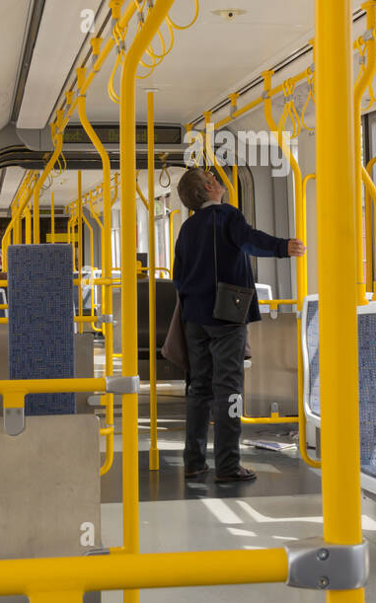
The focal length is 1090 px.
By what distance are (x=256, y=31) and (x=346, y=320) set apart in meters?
6.20

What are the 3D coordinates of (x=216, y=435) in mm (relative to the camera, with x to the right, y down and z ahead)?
(152, 695, 5804)

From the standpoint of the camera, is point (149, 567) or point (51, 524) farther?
point (51, 524)

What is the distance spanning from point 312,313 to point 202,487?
1109 mm

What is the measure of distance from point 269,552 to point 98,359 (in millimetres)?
14166

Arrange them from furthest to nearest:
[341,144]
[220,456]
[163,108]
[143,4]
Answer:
[163,108]
[220,456]
[143,4]
[341,144]

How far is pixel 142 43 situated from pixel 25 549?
1.49 m

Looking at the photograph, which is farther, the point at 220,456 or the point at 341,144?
the point at 220,456

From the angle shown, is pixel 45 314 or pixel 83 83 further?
pixel 83 83

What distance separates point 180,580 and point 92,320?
4.70m

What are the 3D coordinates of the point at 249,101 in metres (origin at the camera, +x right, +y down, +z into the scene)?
(0.55, -1.80, 9.71)

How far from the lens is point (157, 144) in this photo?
40.6 feet

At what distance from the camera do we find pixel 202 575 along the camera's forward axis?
103 centimetres

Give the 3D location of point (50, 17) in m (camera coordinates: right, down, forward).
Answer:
(-0.77, -1.59, 6.06)

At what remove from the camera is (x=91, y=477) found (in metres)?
3.10

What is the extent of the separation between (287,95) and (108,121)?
7232 millimetres

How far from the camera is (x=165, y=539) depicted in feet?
15.5

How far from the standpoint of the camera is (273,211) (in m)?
11.7

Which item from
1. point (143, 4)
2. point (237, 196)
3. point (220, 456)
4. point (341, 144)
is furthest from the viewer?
point (237, 196)

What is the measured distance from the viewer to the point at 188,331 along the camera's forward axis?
5927 mm

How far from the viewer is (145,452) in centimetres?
690

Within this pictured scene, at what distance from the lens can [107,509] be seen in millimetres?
5373

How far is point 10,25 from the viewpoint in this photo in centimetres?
645
